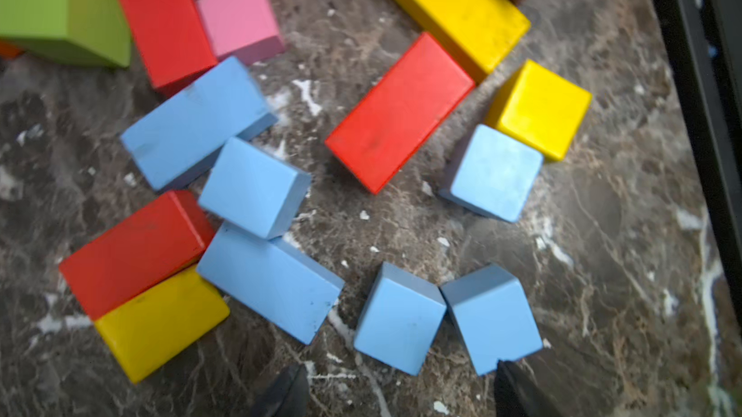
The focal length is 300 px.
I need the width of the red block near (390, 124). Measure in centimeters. 2.8 centimeters
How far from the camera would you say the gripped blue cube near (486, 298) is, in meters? 0.124 meters
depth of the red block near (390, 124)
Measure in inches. 4.8 inches
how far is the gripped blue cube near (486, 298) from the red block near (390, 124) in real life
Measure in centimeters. 7.7 centimeters
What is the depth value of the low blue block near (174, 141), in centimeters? 13.3 centimeters
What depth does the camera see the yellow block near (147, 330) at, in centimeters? 12.8 centimeters
